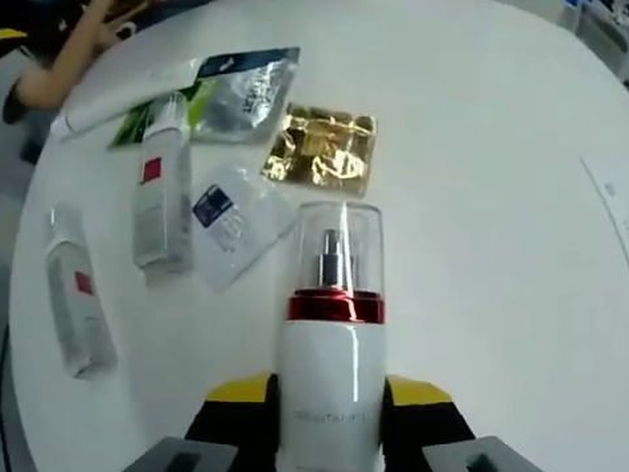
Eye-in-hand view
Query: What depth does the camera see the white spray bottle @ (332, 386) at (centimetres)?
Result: I'd estimate 8.5 cm.
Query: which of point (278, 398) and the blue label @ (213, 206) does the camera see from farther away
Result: The blue label @ (213, 206) is the farther one.
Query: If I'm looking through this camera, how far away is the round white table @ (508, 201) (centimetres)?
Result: Depth: 15.5 cm.
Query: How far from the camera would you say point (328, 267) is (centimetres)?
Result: I'd estimate 10.4 cm.
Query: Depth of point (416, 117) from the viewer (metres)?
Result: The camera is 0.185 m from point (416, 117).
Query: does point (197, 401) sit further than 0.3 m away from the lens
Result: no
